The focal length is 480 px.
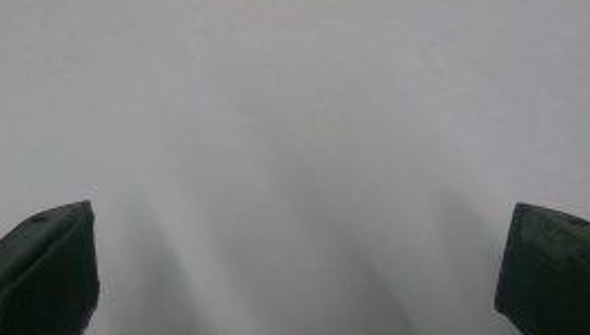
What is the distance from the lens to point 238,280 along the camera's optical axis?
12.7cm

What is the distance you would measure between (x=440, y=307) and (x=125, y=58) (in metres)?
0.126

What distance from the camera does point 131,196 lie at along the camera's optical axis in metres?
0.137

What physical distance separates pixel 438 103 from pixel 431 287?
0.202 ft

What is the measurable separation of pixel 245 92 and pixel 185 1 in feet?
0.156

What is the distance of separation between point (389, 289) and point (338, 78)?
7.1cm

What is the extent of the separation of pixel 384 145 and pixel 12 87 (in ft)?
0.403

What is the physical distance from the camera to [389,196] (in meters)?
0.142

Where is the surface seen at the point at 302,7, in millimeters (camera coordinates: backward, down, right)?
(-179, -57, 2)

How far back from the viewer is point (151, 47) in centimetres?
16.5

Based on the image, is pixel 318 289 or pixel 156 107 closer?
pixel 318 289

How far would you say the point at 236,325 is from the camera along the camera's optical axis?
0.396ft

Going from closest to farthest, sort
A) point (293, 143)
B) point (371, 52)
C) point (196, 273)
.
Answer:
point (196, 273)
point (293, 143)
point (371, 52)

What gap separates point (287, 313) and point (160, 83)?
0.281ft

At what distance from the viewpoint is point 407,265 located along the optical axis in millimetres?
132

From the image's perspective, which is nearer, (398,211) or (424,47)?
(398,211)

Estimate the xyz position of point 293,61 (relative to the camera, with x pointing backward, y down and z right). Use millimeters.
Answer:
(-166, -36, -1)

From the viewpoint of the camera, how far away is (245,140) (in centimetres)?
14.9

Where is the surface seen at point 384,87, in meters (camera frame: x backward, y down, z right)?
(-0.163, -0.026, 0.029)

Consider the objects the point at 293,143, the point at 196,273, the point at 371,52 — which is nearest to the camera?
the point at 196,273

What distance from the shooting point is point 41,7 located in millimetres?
172

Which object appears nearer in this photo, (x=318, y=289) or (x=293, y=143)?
(x=318, y=289)

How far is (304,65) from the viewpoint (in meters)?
0.165
